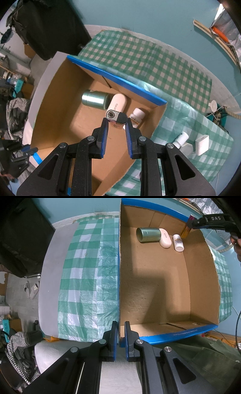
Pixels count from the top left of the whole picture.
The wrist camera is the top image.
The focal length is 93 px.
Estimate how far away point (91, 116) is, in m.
0.25
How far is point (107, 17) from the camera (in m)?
0.59
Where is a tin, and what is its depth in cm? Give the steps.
Pixel: (95, 100)
Endpoints: (82, 96), (110, 102)
Span in the image = sqrt((110 - 82)**2 + (102 - 96)**2) = 29 px
Actual span ~ 7.4 cm
Depth = focal length * actual span / span in the image = 93 * 7.4 / 29 = 23.7 cm
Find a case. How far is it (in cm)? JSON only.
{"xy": [117, 102], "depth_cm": 22.1}
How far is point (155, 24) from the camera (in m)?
0.46
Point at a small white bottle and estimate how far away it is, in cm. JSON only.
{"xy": [181, 139], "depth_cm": 17.8}
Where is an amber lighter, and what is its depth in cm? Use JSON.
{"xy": [117, 116], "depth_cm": 11.3}
